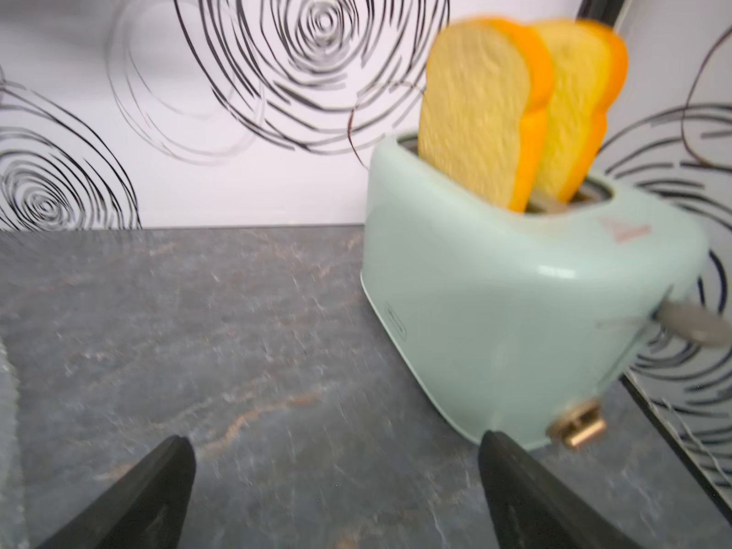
The distance from the camera to the toaster at (514, 294) is 163 mm.
As the crow flies, the toaster at (514, 294) to the point at (362, 174) is 353 mm.
The distance from the camera to the point at (672, 200) is 317 mm.
The estimated depth of the point at (191, 393) from the camera is 256 mm.
From the camera's viewpoint, the closer of the point at (362, 174) and the point at (455, 245) is the point at (455, 245).
Measured from the camera, the point at (390, 515) is 208 mm away.
